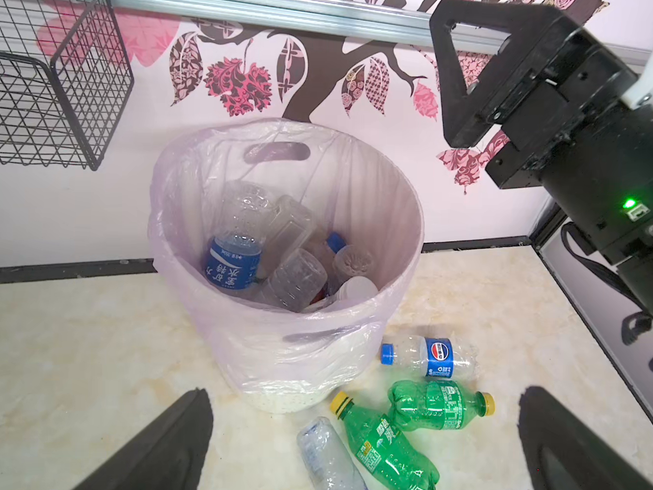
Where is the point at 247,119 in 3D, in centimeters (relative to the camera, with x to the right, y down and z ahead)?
(-11.2, -17.4, 48.6)

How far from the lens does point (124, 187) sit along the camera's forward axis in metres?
0.53

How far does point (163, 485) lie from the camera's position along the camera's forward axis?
8.9 cm

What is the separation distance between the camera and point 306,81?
456 millimetres

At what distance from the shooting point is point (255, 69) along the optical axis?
0.43m

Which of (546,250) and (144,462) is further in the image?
(546,250)

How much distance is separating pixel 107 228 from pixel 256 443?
39.8 cm

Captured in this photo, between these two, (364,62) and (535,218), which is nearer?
(364,62)

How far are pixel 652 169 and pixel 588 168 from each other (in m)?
0.02

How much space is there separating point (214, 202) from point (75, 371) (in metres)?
0.31

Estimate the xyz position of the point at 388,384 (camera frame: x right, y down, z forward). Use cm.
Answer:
(10.3, 20.8, 53.4)

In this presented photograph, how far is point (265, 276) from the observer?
0.47 metres

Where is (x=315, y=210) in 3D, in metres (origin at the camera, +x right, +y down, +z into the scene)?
(-0.014, -0.052, 0.510)

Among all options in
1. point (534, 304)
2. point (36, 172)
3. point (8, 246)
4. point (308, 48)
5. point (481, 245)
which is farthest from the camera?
point (481, 245)

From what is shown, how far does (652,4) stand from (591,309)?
54.9 centimetres

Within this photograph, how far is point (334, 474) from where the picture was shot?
16.43 inches

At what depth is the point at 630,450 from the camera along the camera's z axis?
1.659ft

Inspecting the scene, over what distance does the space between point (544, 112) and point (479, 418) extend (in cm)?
51.8

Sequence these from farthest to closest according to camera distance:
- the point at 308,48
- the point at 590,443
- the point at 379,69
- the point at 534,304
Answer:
the point at 534,304 → the point at 379,69 → the point at 308,48 → the point at 590,443

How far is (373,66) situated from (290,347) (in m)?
0.38

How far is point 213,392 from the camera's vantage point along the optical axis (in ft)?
1.66

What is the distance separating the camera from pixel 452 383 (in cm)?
49.0

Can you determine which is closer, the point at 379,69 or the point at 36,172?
the point at 379,69
